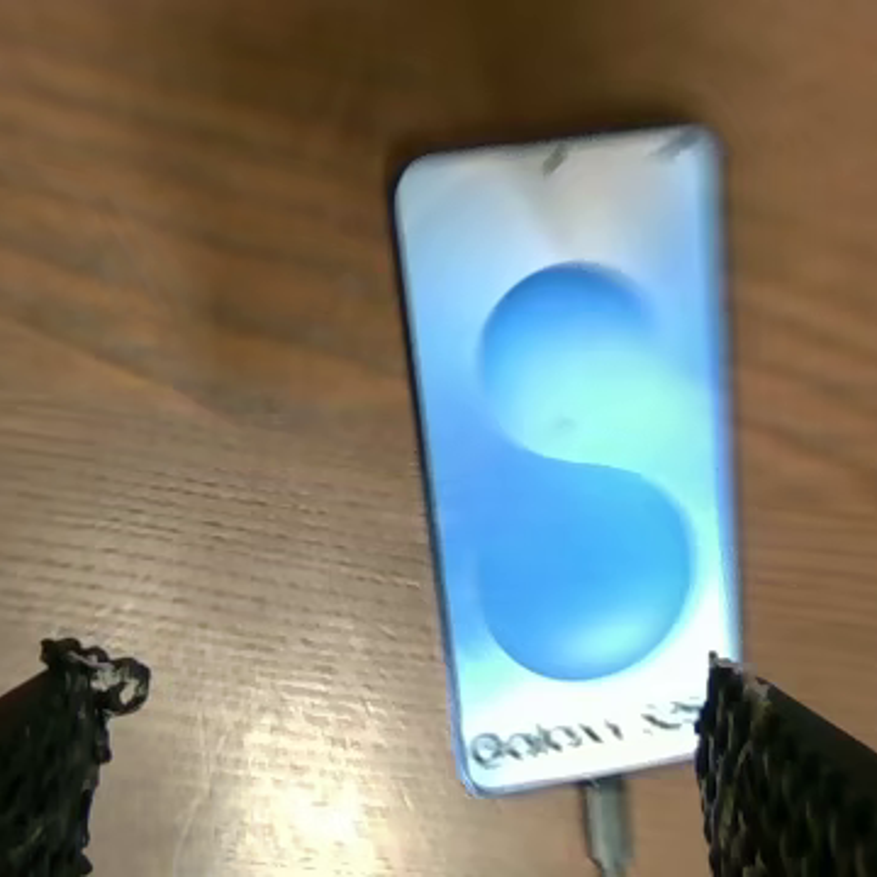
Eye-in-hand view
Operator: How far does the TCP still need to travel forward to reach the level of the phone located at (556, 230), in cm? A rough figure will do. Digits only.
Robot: 11
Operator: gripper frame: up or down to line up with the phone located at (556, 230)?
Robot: up
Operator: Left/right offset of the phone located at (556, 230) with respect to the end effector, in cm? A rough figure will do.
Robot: right 3
